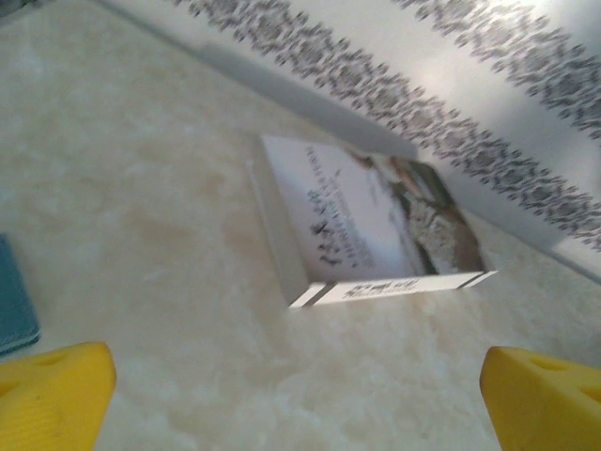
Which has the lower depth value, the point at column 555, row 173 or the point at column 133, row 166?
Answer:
point at column 133, row 166
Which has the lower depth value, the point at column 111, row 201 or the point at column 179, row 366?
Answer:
point at column 179, row 366
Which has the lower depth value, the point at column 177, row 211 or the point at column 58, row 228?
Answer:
point at column 58, row 228
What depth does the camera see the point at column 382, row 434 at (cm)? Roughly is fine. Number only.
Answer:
29
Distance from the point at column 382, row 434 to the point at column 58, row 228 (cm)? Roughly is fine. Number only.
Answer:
29
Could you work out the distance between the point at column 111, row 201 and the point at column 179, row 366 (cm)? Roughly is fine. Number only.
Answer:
14
